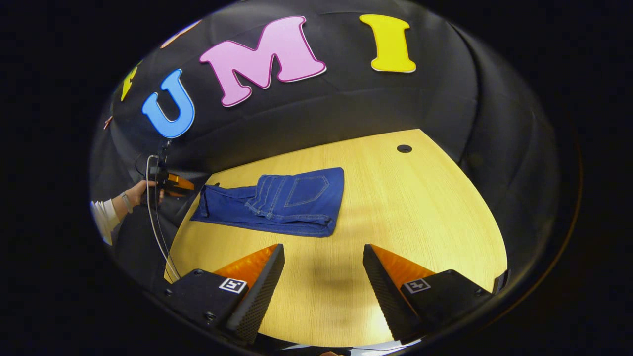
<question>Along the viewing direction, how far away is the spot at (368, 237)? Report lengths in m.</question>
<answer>About 0.305 m.</answer>
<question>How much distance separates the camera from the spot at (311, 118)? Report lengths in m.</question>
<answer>About 0.525 m.</answer>
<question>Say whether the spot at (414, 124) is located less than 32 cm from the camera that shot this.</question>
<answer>No.</answer>
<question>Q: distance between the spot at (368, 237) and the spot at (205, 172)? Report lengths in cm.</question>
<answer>About 87.9 cm.</answer>
